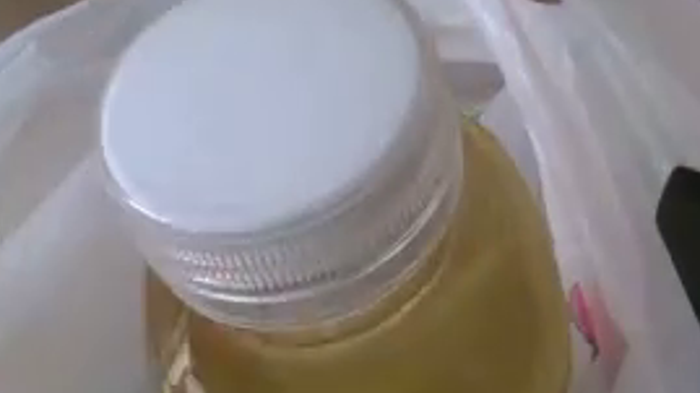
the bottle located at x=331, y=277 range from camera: 8.8 cm
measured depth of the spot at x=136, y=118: 9.2 cm
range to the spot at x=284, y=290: 8.8 cm
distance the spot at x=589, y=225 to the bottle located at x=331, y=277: 14.8 cm
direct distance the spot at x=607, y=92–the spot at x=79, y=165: 14.6 cm
